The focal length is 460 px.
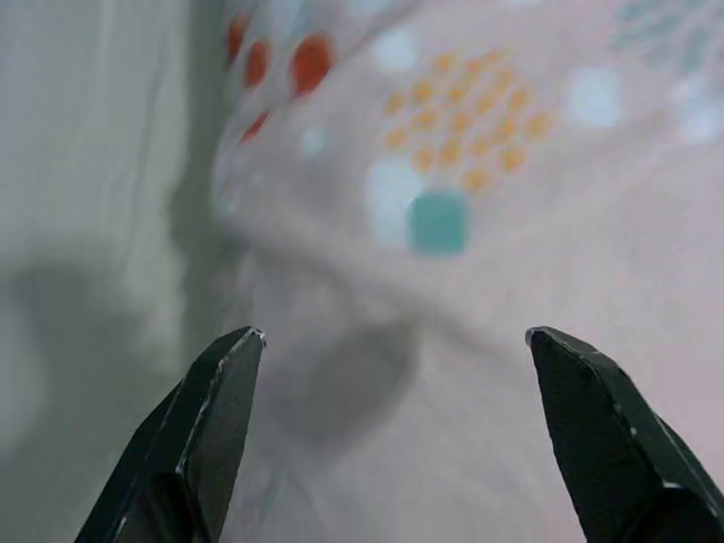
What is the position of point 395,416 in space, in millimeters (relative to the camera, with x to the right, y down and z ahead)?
(10, 48, 150)

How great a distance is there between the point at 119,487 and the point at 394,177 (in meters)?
0.116

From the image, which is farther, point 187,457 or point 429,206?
point 429,206

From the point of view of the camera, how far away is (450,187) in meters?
0.150

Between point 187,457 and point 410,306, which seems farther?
point 410,306

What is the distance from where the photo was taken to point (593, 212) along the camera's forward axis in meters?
0.149

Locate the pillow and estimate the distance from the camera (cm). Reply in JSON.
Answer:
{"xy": [476, 225], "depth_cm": 14.8}

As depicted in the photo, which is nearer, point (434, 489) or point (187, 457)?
point (187, 457)

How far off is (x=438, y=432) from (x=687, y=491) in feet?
0.291

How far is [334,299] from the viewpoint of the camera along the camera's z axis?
157 millimetres

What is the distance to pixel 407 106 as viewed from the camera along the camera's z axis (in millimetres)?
157

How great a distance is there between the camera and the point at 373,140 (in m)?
0.156

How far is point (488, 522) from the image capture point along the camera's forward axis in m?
0.141

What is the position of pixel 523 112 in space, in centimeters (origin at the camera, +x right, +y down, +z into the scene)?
(5.3, -5.3, 15.3)

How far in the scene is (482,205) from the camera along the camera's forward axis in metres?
0.148

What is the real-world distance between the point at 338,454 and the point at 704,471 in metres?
0.106

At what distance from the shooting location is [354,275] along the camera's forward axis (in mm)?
153

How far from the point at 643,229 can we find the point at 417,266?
0.073m
